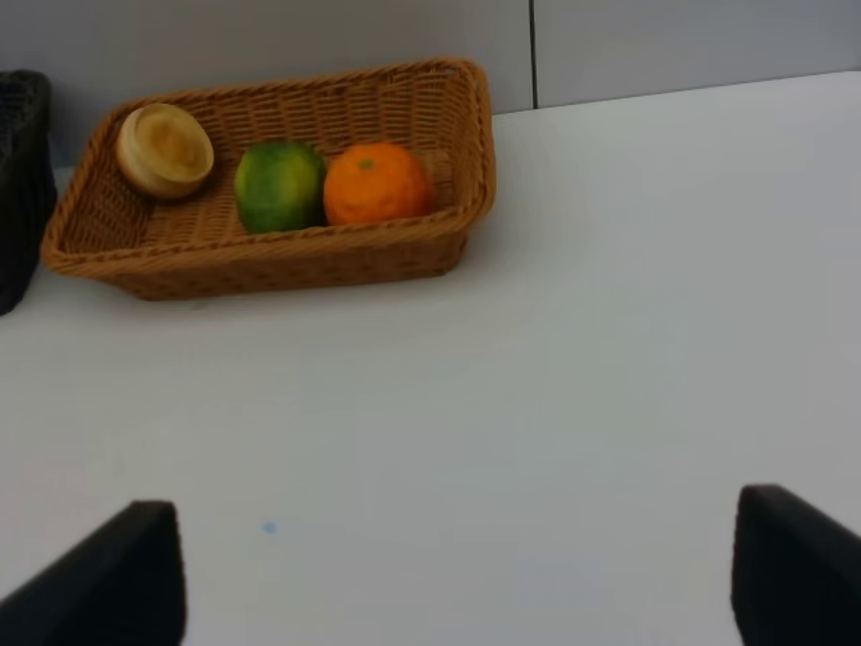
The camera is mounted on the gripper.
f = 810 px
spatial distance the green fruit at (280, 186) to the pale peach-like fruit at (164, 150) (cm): 12
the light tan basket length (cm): 30
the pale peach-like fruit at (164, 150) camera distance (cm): 60
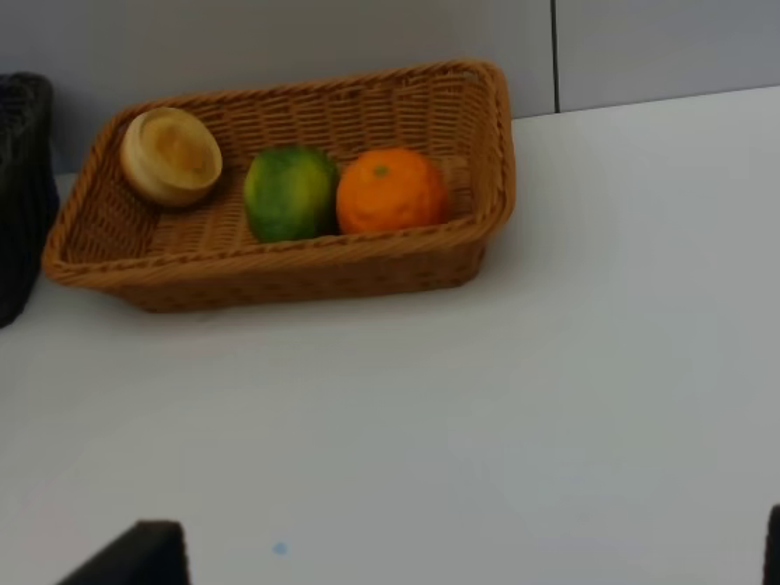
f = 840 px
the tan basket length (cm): 30
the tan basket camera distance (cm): 53
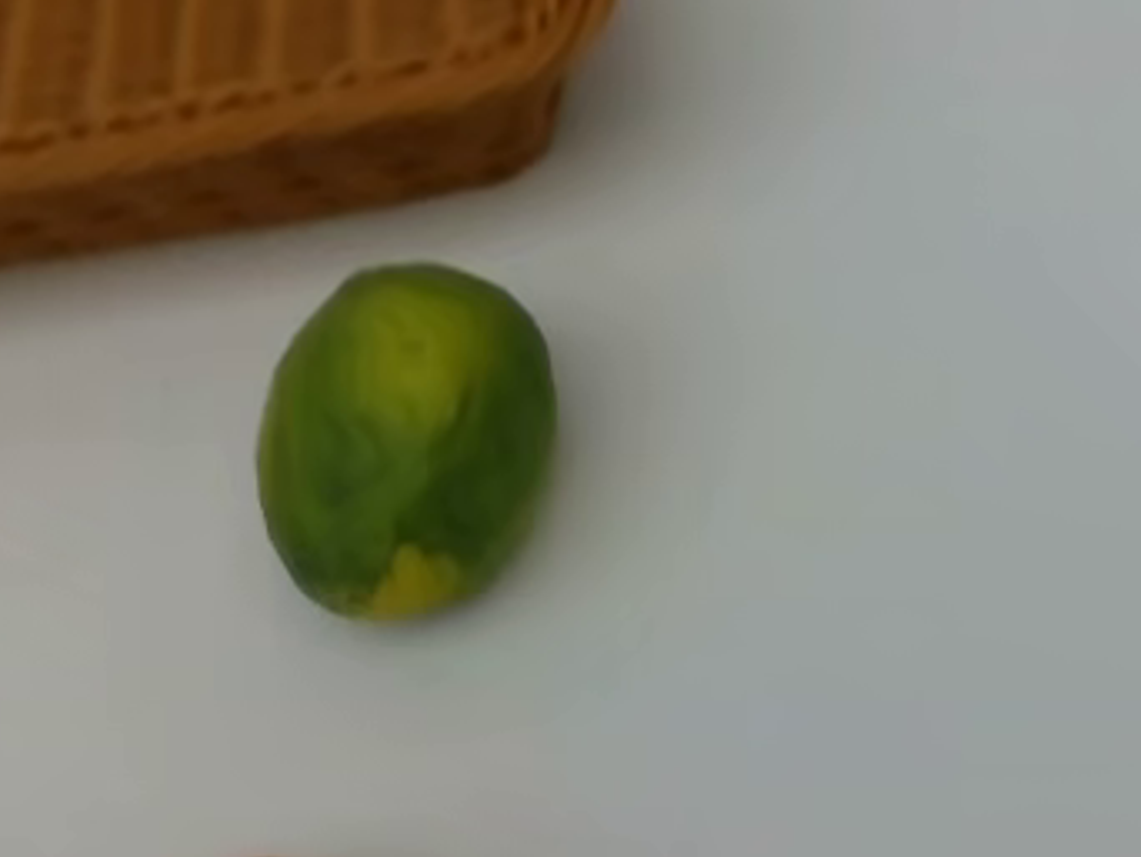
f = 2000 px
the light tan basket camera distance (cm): 58
